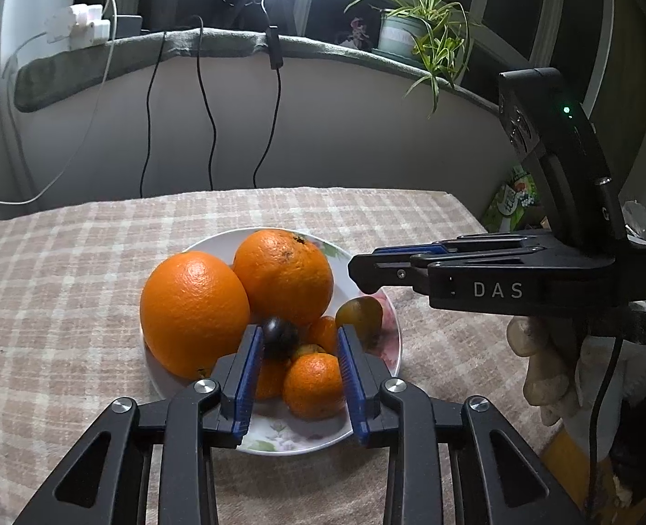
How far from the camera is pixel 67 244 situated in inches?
7.88

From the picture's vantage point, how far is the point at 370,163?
1.707ft

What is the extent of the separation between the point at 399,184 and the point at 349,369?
0.556m

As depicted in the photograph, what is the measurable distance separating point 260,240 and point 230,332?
0.220 ft

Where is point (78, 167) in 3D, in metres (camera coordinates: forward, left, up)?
(0.316, 0.402, 0.160)

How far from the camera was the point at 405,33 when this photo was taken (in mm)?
385

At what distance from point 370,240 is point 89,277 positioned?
292mm

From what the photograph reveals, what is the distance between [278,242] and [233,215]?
0.141 meters

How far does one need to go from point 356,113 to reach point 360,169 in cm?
11.7

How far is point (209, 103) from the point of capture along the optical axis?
0.345 m

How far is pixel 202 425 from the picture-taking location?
2.41 inches

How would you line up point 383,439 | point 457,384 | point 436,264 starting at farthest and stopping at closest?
point 457,384 → point 436,264 → point 383,439

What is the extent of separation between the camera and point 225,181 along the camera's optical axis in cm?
45.0

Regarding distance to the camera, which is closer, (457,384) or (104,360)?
(104,360)

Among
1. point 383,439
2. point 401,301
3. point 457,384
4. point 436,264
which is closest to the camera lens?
point 383,439

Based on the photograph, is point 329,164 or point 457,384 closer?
point 457,384

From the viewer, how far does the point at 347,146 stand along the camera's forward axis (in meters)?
0.478

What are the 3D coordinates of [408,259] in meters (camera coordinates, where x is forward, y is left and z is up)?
(0.147, -0.046, 0.002)

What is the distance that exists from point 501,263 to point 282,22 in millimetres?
1193

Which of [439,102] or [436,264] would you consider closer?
[436,264]

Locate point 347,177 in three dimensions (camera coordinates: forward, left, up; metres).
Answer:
(0.529, -0.049, 0.163)

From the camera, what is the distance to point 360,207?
0.358 metres

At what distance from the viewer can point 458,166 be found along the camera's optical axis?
59.9 centimetres
